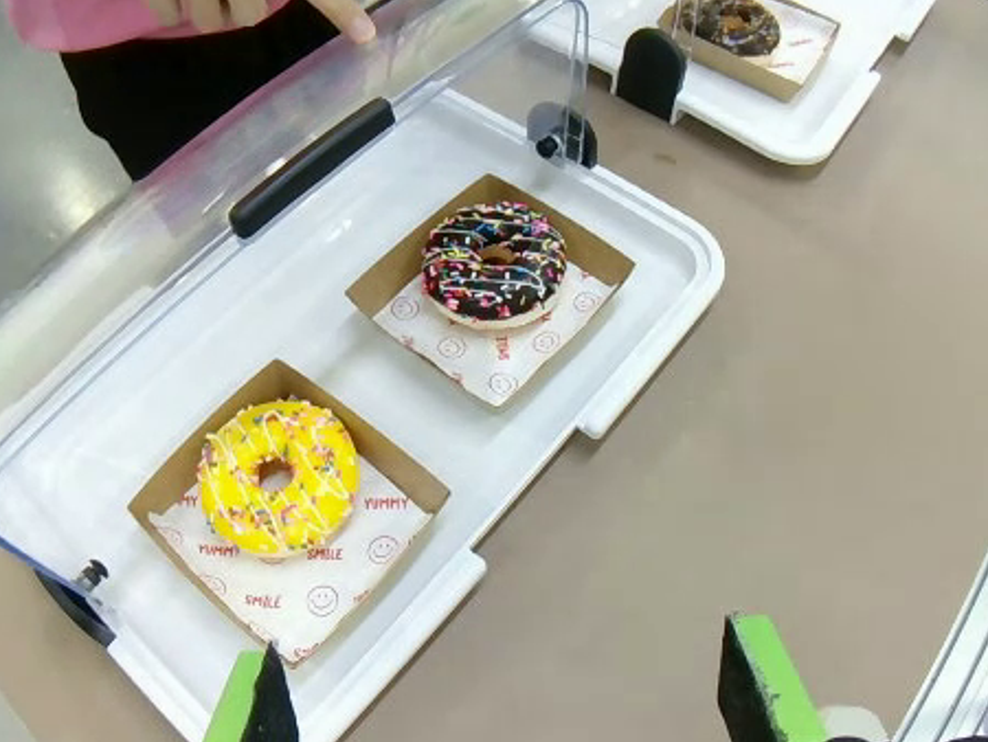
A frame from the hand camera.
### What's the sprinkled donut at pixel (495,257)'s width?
0.090 m, roughly.

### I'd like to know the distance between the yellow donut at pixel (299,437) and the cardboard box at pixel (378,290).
It's about 0.120 m.

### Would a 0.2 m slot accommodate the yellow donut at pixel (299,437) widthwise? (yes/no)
yes

